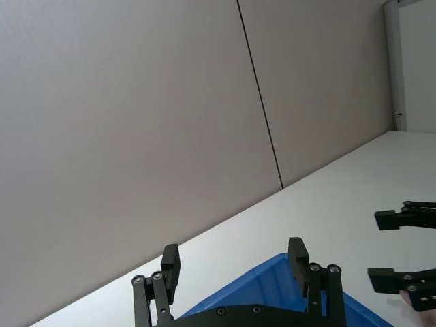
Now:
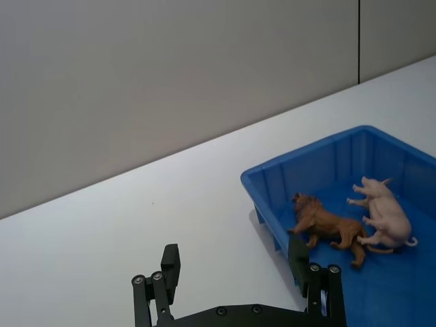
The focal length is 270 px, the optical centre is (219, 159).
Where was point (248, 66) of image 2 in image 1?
[176, 187]
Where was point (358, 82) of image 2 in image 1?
[282, 187]
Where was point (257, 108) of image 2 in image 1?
[190, 225]
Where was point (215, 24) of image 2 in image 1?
[139, 154]
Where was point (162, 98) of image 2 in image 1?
[86, 230]
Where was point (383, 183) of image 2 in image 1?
hidden
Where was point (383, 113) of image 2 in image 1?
[305, 221]
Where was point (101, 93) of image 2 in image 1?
[12, 236]
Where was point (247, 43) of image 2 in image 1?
[172, 167]
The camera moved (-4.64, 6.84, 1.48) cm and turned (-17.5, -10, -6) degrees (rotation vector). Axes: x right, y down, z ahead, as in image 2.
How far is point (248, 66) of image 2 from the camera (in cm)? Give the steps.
In image 1: (176, 187)
Lens distortion: small
With the camera's turn undone = (176, 187) rotated by (17.5, 10, 6) degrees = (225, 102)
Parallax in y = 102 - 66 = 36 px
Pixels from centre = 102 - 159 = -57 px
Depth = (focal length * move down - pixels from centre * move ahead) / parallax = (270 * 6.84 - (-57) * 1.48) / 36 = (1846.8 - (-84.36)) / 36 = 1931.16 / 36 = 53.6 cm
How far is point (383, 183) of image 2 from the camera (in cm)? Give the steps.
In image 1: hidden, so can't triangulate
Estimated depth ~ 30.4 cm
